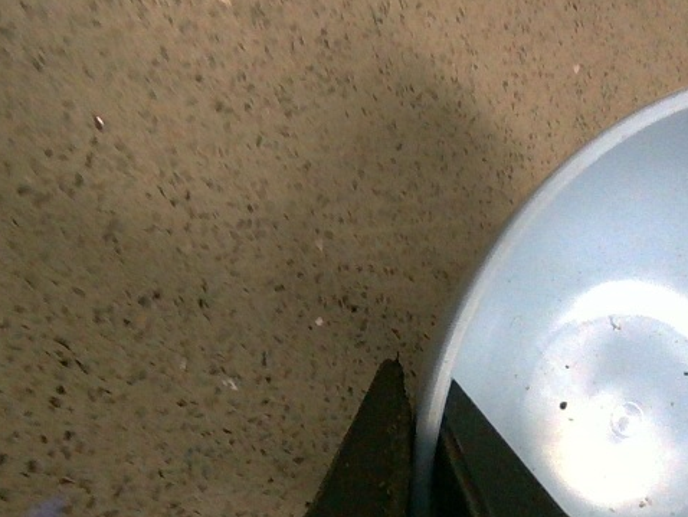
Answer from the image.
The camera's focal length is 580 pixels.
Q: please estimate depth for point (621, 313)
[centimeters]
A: 13.5 centimeters
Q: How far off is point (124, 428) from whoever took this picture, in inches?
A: 5.0 inches
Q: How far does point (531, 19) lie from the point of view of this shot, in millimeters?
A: 211 millimeters
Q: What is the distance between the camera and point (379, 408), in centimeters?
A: 8.3 centimeters
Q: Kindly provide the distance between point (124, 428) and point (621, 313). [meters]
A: 0.118 meters
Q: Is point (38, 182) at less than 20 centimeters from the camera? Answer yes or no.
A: yes
